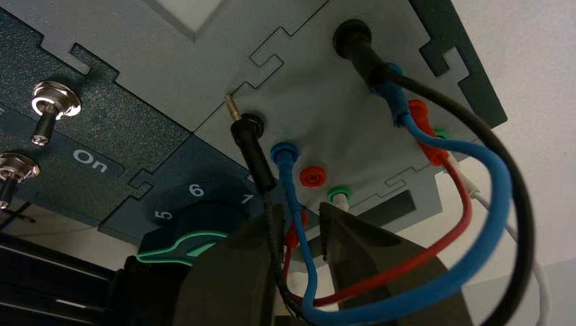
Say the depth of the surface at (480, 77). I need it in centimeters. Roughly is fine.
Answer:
Roughly 12 centimetres from the viewpoint.
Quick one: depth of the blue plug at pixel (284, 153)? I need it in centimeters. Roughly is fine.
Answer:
It's 14 centimetres away.
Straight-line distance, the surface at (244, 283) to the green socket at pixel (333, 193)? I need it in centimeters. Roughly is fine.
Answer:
They're about 10 centimetres apart.
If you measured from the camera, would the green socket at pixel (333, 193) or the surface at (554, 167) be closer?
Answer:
Should be the green socket at pixel (333, 193).
